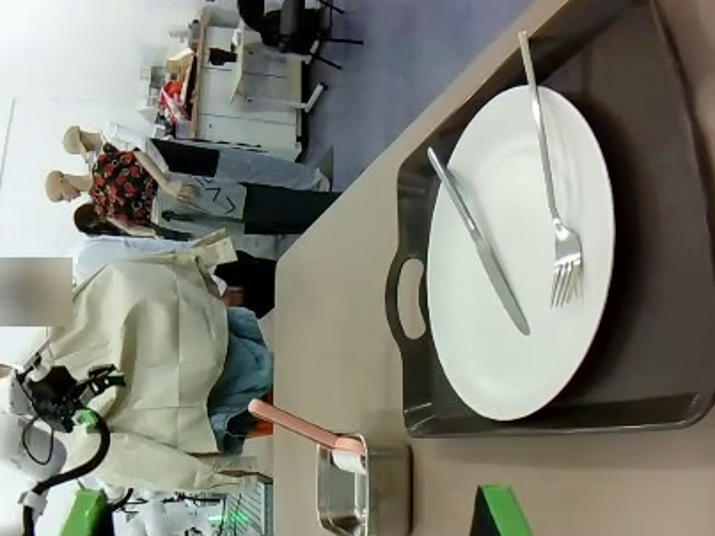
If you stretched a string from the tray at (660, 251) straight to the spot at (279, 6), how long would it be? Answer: Approx. 4130 mm.
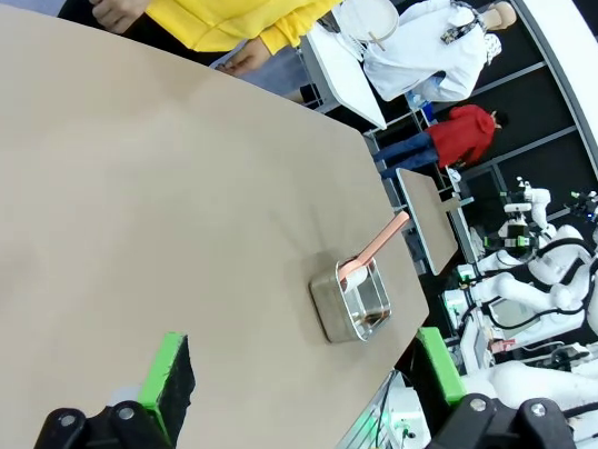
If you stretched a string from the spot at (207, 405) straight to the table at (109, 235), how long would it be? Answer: Approx. 186 mm.
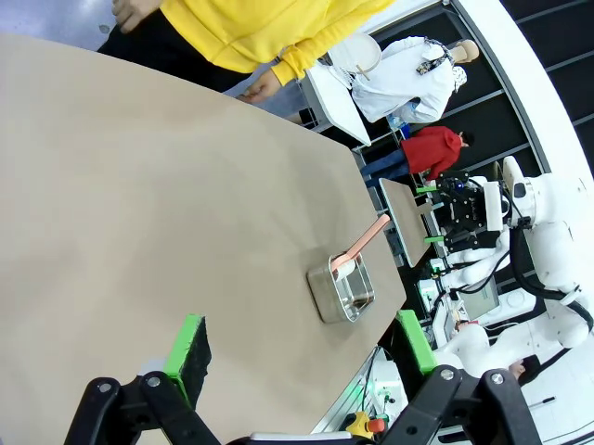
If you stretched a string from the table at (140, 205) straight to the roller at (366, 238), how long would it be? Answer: Approx. 399 mm.
